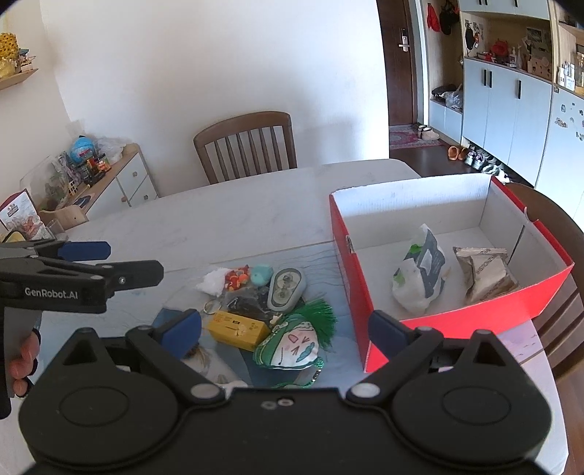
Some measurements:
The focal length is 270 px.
1. Please report the distance between the lens and pixel column 227, row 195. (in cm) Roughly is fine. Digits only.
62
2. Tell me by how much pixel column 341, row 145 is farther from the camera than pixel column 149, row 343. (in cm) Roughly is fine. Digits only.
123
3. What is the distance between pixel column 227, row 195 and pixel column 149, row 343, measured point to point (cm)? Roughly is fine. Digits only.
57
4. What's the distance to pixel column 157, row 242 from the camera position (cm)? Roughly is fine. Digits only.
54
5. Estimate depth: pixel column 329, row 68. (in cm) Roughly is fine. Digits only.
104
6. I want to know how far pixel column 475, row 289 is from the camera. (in cm) Roughly is fine. Digits only.
29
7. Determine whether pixel column 164, row 36 is located at a distance greater than 51 cm from the camera. Answer yes or no.
Yes
